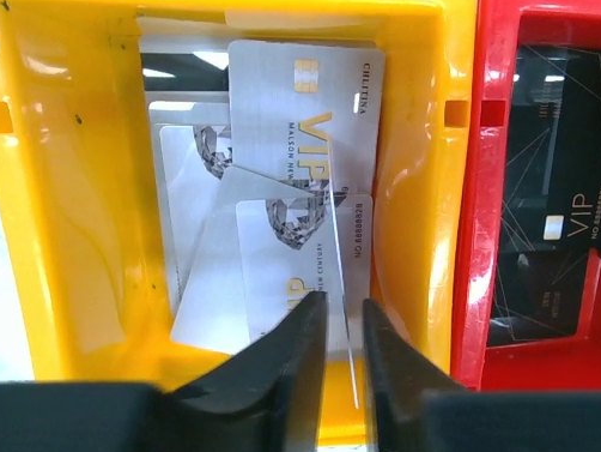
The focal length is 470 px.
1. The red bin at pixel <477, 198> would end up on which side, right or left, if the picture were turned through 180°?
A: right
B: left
B: left
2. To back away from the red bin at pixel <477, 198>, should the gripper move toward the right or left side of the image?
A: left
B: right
A: left
